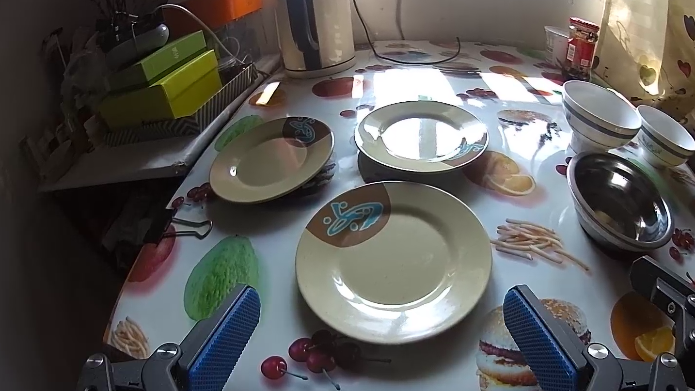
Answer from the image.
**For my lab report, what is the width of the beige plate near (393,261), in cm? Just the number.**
14.7

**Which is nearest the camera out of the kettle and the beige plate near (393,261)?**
beige plate

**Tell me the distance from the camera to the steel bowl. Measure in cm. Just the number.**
23.7

